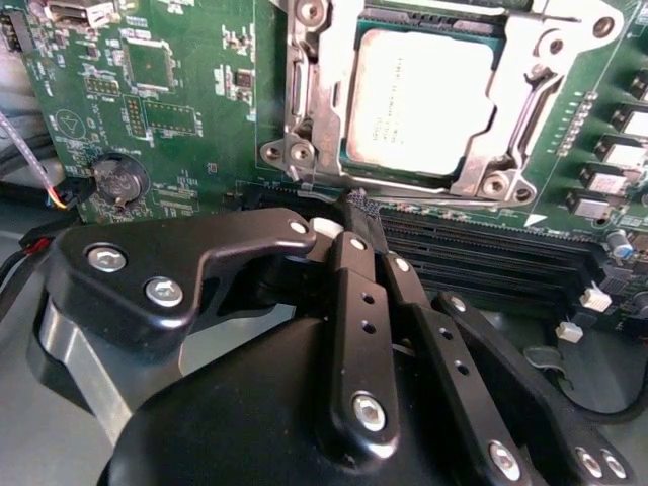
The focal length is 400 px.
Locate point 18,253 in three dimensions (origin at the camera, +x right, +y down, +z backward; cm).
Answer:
(-13.1, 0.6, -17.1)

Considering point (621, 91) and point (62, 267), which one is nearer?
point (62, 267)

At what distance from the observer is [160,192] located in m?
0.176

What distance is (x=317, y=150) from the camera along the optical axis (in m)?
0.143

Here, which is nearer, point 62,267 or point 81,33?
point 62,267

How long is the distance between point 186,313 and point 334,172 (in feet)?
0.295

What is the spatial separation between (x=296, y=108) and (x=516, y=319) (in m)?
0.140

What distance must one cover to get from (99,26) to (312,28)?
7.5 centimetres

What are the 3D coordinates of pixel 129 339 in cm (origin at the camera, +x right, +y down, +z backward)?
(-3.3, 1.7, -6.8)

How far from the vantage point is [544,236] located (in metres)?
0.156

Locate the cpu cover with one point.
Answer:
(304, 101)

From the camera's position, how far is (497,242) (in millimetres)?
159

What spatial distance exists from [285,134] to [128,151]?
71 millimetres

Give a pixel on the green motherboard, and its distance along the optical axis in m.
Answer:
[182, 101], 0.147 m

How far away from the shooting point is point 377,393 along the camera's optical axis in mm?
67

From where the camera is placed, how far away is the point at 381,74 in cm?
12.1

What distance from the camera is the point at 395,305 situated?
0.356 ft

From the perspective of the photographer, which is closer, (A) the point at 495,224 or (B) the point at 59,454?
(B) the point at 59,454

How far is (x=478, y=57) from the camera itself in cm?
11.4
